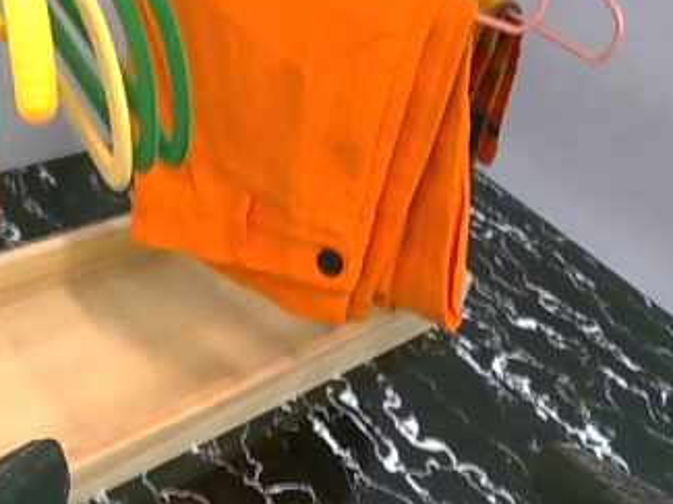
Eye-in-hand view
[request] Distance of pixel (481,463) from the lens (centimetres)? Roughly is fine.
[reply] 71 centimeters.
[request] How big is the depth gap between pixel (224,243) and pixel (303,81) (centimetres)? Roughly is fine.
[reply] 9 centimeters.
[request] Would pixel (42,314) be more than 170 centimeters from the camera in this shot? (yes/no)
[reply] No.
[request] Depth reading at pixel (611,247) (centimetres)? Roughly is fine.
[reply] 100 centimeters.
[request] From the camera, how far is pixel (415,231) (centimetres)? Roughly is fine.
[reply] 53 centimeters.
